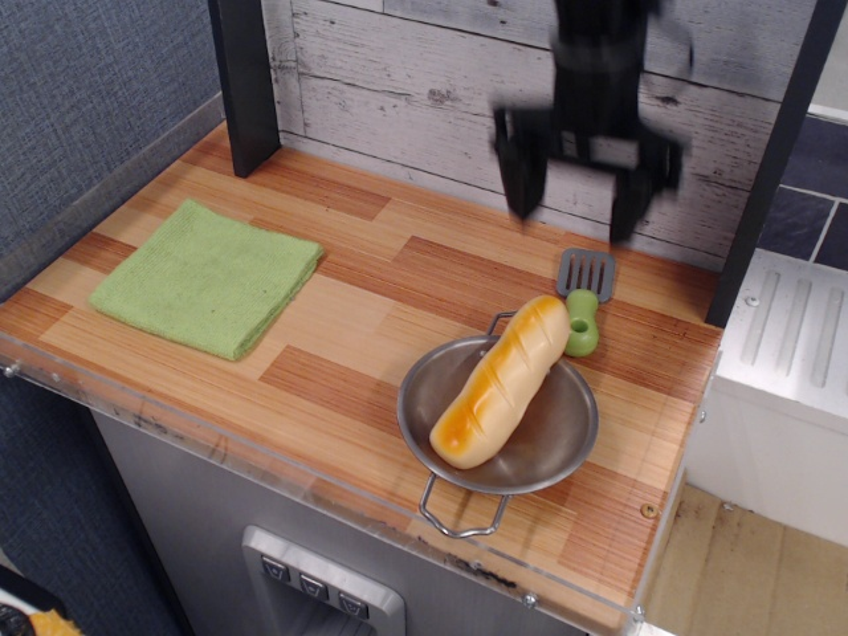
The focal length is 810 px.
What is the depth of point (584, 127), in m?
0.39
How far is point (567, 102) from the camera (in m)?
0.38
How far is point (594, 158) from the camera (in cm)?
40.8
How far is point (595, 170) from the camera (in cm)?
40.9
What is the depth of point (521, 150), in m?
0.42
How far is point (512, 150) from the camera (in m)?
0.42
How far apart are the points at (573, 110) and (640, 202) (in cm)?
5.6
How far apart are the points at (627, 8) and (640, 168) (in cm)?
7.7
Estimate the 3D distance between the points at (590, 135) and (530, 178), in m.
0.05
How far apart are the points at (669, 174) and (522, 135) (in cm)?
7.7
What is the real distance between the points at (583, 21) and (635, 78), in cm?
6.0
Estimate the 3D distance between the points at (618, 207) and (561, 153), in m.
0.04
